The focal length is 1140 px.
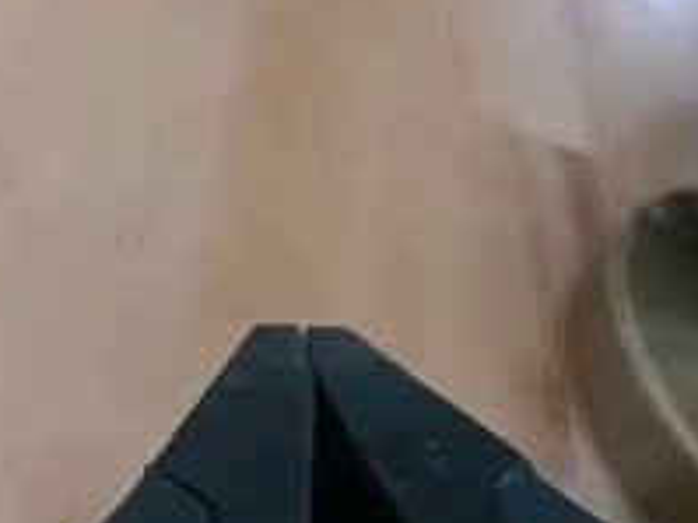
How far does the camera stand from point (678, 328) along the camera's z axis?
227mm

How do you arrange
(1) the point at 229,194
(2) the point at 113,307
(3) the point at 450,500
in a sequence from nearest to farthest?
(3) the point at 450,500, (2) the point at 113,307, (1) the point at 229,194

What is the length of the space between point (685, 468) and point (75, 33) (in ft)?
0.458

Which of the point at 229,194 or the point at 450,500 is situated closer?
the point at 450,500

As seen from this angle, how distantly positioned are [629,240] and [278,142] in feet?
0.243

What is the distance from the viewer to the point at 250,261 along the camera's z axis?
0.207 m

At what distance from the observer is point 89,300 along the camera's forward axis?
185 millimetres

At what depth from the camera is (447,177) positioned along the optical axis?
25.0 cm

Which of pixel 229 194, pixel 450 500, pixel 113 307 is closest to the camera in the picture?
pixel 450 500

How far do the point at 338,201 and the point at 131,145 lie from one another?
0.143 feet

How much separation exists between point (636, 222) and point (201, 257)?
9.5cm

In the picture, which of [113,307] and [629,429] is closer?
[113,307]

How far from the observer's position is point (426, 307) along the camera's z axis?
8.73 inches

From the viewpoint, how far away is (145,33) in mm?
232

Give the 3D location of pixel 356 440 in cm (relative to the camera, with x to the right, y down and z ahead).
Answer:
(0.0, 1.2, 8.0)

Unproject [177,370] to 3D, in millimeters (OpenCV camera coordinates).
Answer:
(-28, 18, 185)

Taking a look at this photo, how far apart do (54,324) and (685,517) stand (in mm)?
114

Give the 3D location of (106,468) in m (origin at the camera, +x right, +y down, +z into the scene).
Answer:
(-0.036, 0.031, 0.168)

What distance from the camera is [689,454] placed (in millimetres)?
208

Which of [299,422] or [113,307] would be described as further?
[113,307]

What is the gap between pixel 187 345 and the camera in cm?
18.9

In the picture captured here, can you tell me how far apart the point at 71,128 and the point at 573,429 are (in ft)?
0.357

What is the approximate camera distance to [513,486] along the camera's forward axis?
0.073 m
